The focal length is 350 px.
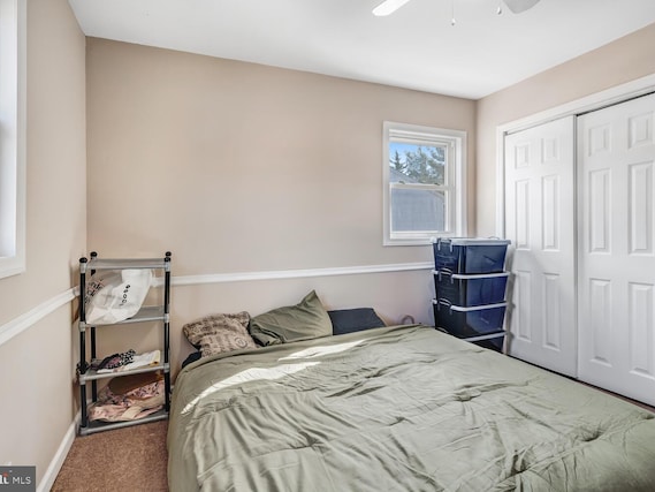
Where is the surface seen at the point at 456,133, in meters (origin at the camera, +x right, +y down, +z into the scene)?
(1.28, -1.12, 3.51)

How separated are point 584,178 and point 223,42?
2847mm

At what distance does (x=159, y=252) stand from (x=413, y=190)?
7.64 feet

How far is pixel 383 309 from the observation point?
3.22 metres

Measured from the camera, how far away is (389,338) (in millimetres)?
2492

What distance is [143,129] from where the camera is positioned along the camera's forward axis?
8.01ft

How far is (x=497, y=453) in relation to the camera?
3.87 feet

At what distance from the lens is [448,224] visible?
142 inches

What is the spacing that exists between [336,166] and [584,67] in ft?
6.58

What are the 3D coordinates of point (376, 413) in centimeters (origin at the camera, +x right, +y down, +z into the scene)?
(21, 69, 147)

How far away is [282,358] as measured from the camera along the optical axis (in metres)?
2.11

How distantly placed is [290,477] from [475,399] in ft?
3.03

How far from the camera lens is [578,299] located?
9.13ft

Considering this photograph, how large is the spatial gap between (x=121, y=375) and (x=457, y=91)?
3571 millimetres

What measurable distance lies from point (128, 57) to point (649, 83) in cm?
346

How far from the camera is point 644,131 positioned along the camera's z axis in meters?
2.38

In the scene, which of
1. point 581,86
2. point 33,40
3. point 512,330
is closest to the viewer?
point 33,40

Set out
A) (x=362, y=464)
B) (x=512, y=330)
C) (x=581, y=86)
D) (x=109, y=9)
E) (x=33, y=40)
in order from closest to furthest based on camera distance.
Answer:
(x=362, y=464) < (x=33, y=40) < (x=109, y=9) < (x=581, y=86) < (x=512, y=330)

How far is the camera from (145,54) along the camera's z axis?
2.45 meters

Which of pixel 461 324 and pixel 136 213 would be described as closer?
pixel 136 213

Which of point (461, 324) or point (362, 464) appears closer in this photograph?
point (362, 464)

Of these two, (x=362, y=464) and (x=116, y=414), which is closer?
(x=362, y=464)

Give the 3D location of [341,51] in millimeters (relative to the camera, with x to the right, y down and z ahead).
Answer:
(101, -1426, 2589)
